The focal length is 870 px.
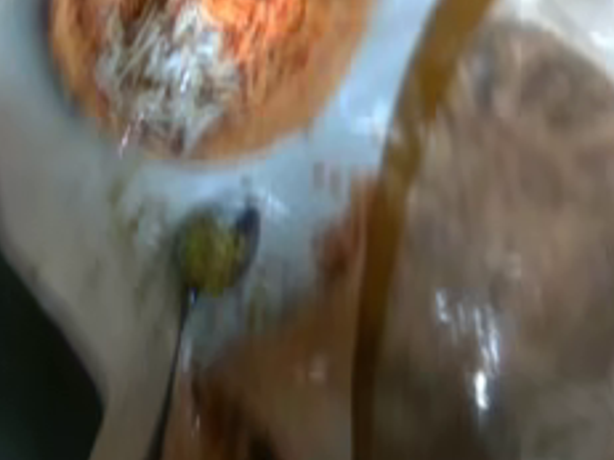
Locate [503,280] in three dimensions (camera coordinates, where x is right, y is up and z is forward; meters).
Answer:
(0.024, -0.006, 0.108)

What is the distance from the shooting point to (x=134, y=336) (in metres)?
0.096

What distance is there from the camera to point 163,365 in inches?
3.79

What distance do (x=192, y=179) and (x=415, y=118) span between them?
0.091ft

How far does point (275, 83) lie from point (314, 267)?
2.1cm

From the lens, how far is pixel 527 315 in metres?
0.109

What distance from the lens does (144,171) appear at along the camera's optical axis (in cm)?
9.4

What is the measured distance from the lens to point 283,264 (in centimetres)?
9.8

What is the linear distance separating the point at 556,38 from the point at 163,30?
0.165 feet

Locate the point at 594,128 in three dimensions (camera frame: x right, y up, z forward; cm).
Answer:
(3.6, 1.3, 11.0)

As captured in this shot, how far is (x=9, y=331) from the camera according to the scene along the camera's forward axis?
101 millimetres

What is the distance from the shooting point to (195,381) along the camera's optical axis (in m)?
0.097

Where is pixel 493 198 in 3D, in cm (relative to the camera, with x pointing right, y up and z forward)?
(2.3, 0.4, 10.8)

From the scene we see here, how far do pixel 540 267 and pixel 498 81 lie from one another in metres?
0.024

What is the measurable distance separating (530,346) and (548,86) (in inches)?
1.28

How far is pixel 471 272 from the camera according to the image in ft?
0.352

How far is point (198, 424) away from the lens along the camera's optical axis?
0.097m
